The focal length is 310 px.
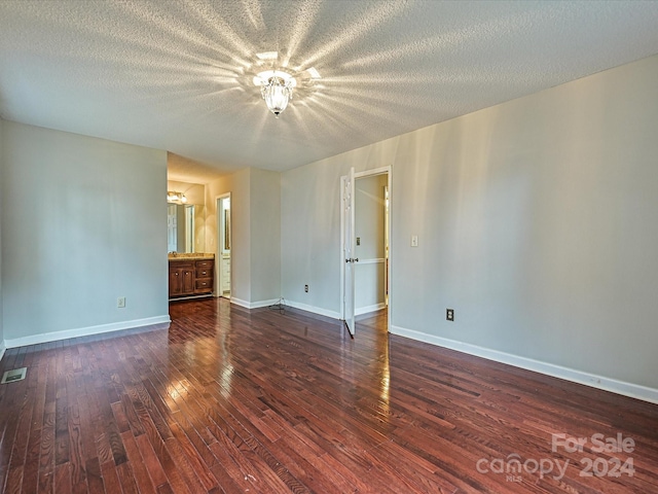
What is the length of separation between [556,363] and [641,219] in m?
1.26

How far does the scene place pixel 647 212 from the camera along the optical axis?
2160mm

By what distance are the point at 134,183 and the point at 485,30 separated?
13.7 feet

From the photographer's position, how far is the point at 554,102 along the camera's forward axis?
2543mm

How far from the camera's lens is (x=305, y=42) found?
6.43 ft

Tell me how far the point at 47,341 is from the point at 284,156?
363 centimetres

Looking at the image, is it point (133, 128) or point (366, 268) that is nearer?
point (133, 128)

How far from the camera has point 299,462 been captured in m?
1.59

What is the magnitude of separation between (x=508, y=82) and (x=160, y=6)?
2.45 meters

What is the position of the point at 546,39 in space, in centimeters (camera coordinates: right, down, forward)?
(135, -128, 192)

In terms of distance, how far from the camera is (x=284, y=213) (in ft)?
18.2

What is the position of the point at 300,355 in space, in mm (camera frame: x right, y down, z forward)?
(-282, 1083, 3100)

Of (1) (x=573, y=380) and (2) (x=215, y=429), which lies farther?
(1) (x=573, y=380)

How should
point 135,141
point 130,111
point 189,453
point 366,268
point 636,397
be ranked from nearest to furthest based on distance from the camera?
1. point 189,453
2. point 636,397
3. point 130,111
4. point 135,141
5. point 366,268

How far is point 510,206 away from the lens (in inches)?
110

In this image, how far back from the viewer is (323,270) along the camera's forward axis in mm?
4836

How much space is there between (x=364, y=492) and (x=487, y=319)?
2.11 metres

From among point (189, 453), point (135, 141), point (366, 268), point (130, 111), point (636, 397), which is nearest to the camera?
point (189, 453)

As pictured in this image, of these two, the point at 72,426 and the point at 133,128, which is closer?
the point at 72,426

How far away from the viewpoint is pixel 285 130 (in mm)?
3494

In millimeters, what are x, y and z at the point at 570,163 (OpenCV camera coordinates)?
(1923, -668, 2477)

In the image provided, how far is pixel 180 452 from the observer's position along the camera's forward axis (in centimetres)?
166

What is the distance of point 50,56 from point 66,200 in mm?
2089
